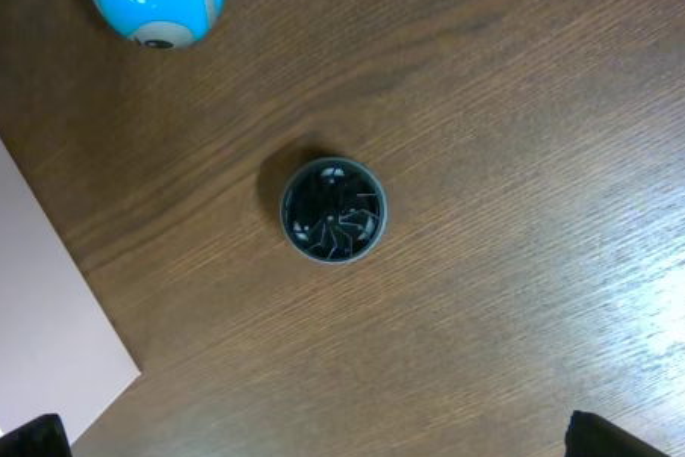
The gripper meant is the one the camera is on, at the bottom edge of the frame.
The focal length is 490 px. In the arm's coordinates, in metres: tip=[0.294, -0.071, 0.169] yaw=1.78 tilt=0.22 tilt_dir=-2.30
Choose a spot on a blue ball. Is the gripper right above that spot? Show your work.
Blue ball: at (165, 20)
Going straight down, the gripper lands at: (346, 256)
Error right in the image ≈ -0.077 m
Error up in the image ≈ 0.104 m
Image right, in the arm's axes = (cos(yaw), sin(yaw)) = (cos(1.78), sin(1.78)) = (-0.208, 0.978)
Image up, in the arm's axes = (-sin(yaw), cos(yaw)) = (-0.978, -0.208)
Move = error right * image right + error up * image up = -0.077 * (-0.208, 0.978) + 0.104 * (-0.978, -0.208) = (-0.086, -0.097) m
Target = tip + move = (0.294, -0.071) + (-0.086, -0.097) = (0.208, -0.168) m
Length of the move = sqrt((-0.086)^2 + (-0.097)^2) = 0.130 m
Lined up (within 0.02 m)? 0.130 >= 0.02, so no
